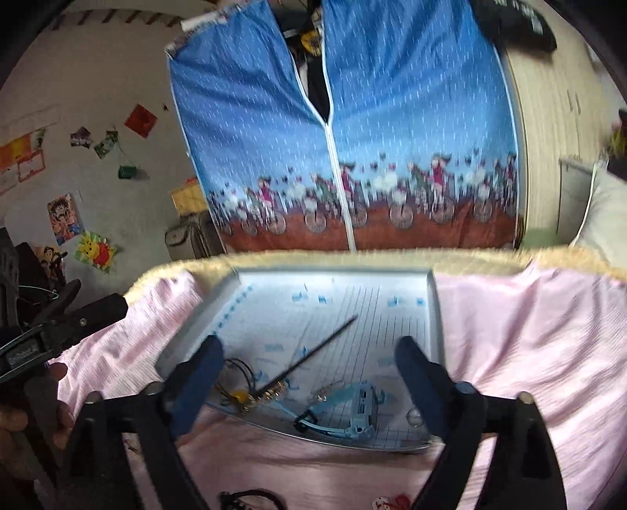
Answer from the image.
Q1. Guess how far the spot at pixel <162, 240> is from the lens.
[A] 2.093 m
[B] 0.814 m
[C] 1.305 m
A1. A

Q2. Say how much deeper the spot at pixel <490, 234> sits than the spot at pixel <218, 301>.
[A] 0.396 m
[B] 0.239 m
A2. A

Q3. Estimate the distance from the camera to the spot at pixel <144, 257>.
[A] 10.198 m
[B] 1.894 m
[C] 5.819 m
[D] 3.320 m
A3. B

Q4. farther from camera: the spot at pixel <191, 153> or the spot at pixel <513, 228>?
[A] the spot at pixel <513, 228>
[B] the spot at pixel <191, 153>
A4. B

